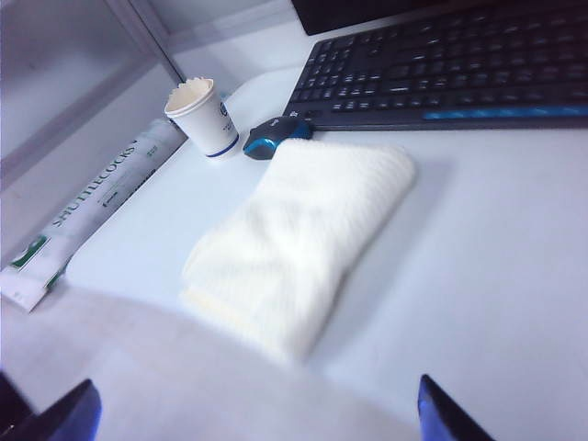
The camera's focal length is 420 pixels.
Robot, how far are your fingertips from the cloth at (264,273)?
23.5 centimetres
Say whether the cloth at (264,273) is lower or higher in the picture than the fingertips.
higher
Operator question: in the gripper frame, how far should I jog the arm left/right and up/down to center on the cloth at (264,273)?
left: 2.3 centimetres / down: 12.8 centimetres
